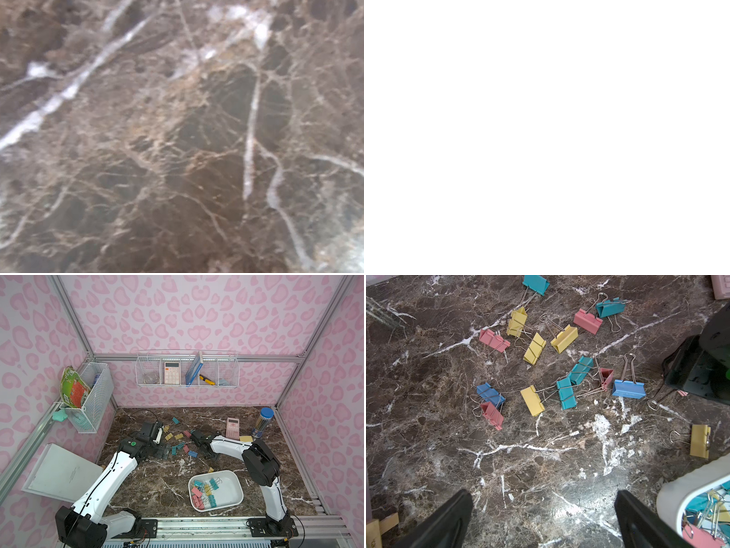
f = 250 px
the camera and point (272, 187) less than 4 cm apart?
No.
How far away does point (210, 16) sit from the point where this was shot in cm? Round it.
About 11 cm.
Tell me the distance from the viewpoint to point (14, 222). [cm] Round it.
About 10 cm.
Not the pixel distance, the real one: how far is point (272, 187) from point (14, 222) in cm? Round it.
About 10 cm.
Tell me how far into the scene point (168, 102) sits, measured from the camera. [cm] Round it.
About 10 cm.
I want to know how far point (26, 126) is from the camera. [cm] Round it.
About 11 cm.
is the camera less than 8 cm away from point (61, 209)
No.
